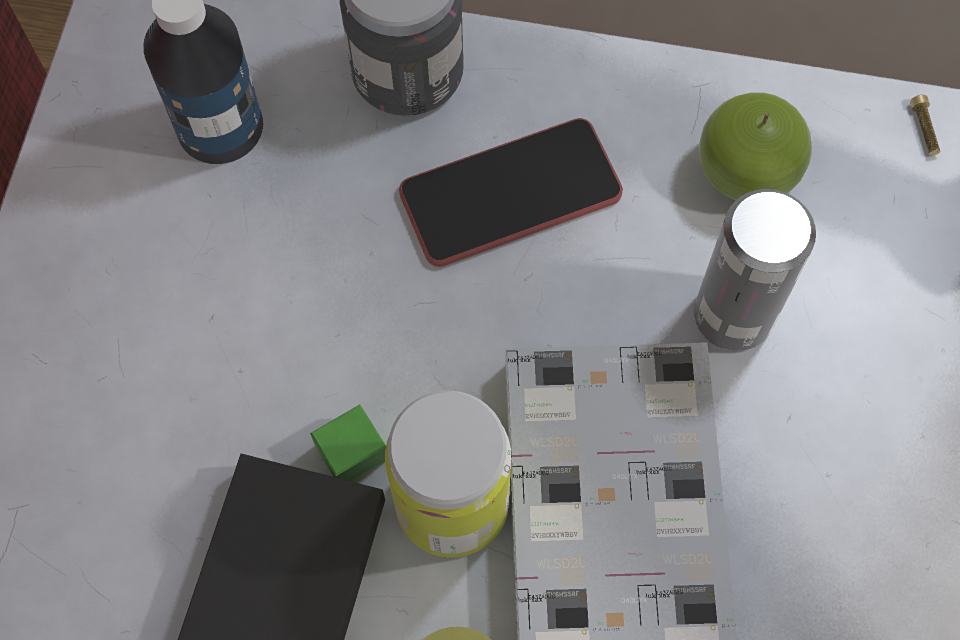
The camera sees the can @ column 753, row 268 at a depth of 31.5 in.
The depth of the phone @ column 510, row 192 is 37.6 in.
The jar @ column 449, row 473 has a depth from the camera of 30.0 in.
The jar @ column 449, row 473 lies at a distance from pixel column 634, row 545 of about 5.7 in.
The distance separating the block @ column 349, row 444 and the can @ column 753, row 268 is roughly 10.5 in.
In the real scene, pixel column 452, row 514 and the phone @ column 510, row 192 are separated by 10.6 in, point to point.
